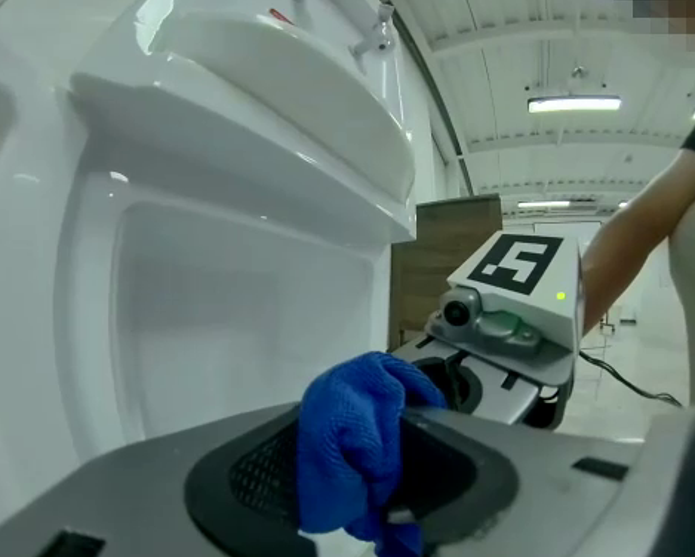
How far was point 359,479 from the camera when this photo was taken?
64 mm

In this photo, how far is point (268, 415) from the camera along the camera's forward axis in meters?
0.077

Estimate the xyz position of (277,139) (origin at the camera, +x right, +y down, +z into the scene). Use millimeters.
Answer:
(-36, -72, 104)

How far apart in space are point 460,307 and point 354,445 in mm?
107

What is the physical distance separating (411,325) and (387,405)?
0.906m

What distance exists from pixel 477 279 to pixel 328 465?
0.142 meters

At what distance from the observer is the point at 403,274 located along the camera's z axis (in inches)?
37.65

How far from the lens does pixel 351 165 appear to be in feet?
0.495

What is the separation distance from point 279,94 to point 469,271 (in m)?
0.164

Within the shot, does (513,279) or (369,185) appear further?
(369,185)

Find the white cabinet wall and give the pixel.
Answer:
[212,285]

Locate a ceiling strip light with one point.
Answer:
(572, 101)

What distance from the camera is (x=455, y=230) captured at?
83.2cm

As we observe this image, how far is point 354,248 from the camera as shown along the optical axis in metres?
0.233

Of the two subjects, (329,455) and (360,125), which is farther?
(360,125)

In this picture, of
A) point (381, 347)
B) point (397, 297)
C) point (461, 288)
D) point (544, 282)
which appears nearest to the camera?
point (544, 282)

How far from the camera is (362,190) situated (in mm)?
162

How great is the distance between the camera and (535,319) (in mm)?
102

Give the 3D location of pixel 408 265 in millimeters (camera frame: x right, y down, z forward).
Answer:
(261, -56, 945)
